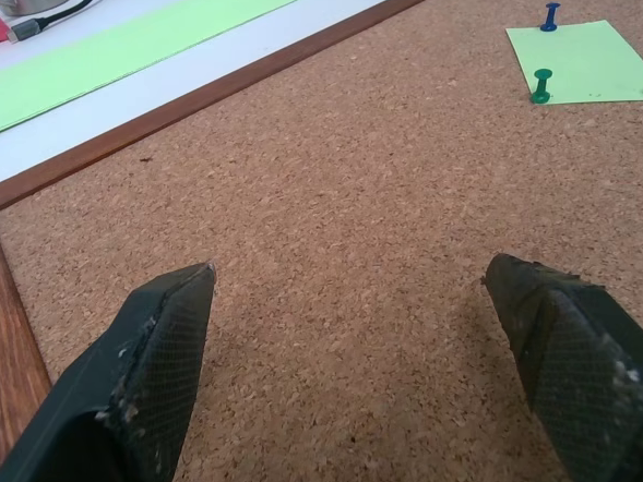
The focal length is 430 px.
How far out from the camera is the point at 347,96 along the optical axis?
8.11 inches

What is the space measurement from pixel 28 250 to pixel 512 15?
0.269 metres

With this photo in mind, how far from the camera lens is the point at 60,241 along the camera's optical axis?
0.165 meters

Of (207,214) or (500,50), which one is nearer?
(207,214)

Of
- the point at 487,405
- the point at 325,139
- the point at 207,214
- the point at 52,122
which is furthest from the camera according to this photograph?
the point at 52,122

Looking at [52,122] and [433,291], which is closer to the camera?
[433,291]

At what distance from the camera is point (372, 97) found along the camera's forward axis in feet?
0.663

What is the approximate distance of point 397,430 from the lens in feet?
0.335

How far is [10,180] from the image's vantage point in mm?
195

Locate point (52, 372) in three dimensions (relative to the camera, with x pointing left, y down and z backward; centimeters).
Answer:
(7.9, 3.9, -12.6)

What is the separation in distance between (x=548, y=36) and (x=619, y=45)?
3.2cm

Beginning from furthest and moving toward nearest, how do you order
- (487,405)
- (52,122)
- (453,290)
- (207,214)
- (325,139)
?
(52,122) → (325,139) → (207,214) → (453,290) → (487,405)

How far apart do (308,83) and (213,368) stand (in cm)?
15.5

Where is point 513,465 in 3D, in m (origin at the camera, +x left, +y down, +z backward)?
(-0.042, 0.049, -0.094)

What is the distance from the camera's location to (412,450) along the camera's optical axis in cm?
9.9

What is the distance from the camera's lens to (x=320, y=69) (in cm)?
22.9

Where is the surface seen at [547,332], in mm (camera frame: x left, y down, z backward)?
(-41, 17, -78)

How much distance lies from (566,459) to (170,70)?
29.3 centimetres

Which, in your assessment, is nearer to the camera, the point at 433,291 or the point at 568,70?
the point at 433,291

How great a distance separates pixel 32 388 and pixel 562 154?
19.1 cm

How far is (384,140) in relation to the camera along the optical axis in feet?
0.586

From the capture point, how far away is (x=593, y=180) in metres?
0.148

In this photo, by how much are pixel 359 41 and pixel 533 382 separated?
0.704 feet
